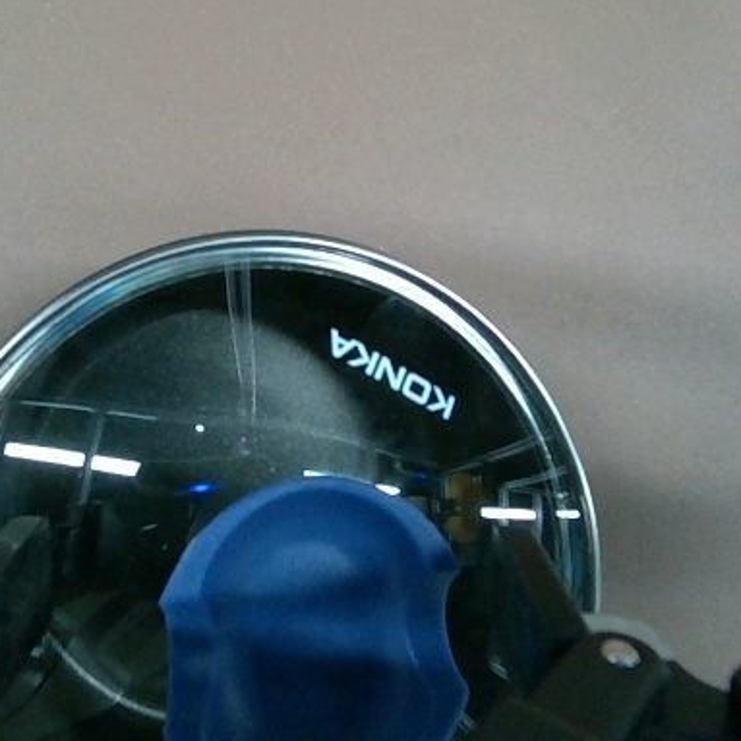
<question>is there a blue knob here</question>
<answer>yes</answer>
